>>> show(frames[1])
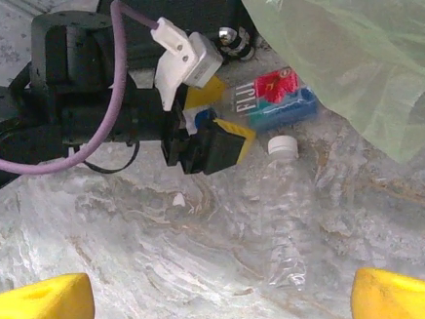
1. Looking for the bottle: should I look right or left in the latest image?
Right
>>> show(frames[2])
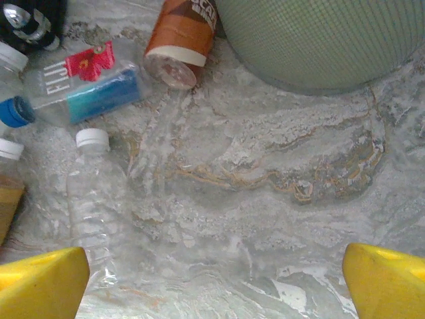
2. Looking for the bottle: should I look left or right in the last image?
Left
